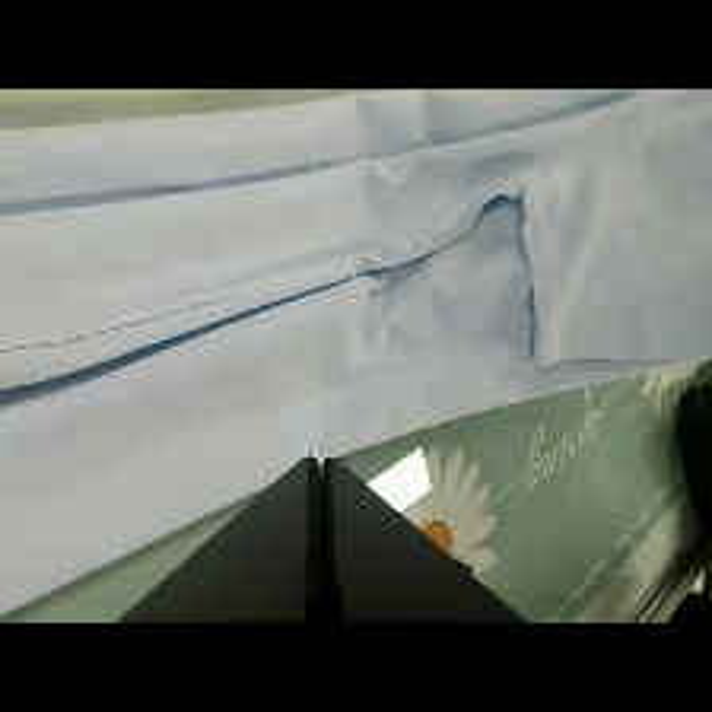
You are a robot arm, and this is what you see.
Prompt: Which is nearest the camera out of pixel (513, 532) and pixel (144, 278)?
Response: Pixel (144, 278).

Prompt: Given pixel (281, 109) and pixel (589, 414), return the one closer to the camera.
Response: Pixel (281, 109).

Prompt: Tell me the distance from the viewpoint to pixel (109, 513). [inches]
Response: 11.3 inches.

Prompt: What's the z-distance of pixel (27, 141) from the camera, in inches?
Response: 10.3 inches.

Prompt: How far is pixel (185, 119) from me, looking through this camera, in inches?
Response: 11.9 inches.

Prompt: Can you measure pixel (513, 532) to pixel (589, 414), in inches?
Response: 4.3 inches.

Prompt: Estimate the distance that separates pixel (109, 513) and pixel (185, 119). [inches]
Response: 6.2 inches.

